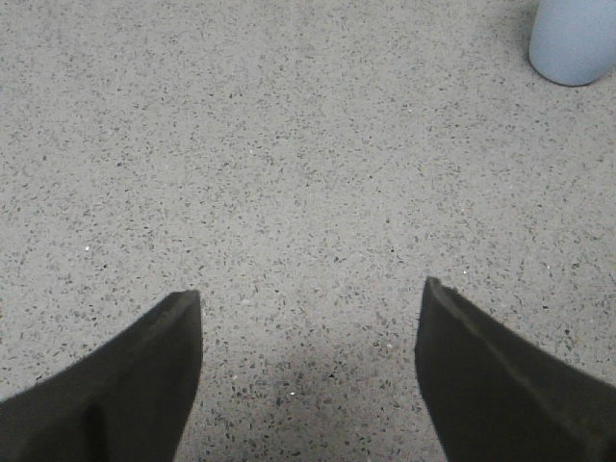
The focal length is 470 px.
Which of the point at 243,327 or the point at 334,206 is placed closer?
the point at 243,327

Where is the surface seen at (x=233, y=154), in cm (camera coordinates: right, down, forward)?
(-4.9, -3.6, 31.0)

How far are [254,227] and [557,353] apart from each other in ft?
0.586

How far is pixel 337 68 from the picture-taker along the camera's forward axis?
34.9cm

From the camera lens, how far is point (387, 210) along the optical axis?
291mm

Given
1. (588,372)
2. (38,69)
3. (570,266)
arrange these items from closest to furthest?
(588,372)
(570,266)
(38,69)

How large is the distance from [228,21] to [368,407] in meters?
0.297

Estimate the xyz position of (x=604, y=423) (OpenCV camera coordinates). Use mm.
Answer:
(39, 28, 63)

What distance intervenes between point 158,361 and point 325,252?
19.0 centimetres

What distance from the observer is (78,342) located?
0.816 ft

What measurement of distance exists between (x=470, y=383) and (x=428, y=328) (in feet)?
0.067

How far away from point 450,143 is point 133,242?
0.211 metres

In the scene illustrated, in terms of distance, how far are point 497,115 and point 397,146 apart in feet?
0.250

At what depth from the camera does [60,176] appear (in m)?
0.299

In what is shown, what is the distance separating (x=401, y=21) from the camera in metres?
0.376

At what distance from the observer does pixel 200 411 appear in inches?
9.17

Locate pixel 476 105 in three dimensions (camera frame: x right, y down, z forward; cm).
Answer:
(11.8, -7.3, 33.3)

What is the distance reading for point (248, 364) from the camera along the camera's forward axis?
0.244 meters

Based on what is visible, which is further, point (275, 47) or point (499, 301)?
point (275, 47)

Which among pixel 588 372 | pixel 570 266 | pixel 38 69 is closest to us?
pixel 588 372

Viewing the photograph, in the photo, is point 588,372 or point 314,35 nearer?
point 588,372

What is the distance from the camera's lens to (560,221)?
288mm

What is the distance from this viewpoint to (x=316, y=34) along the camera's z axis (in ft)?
1.203
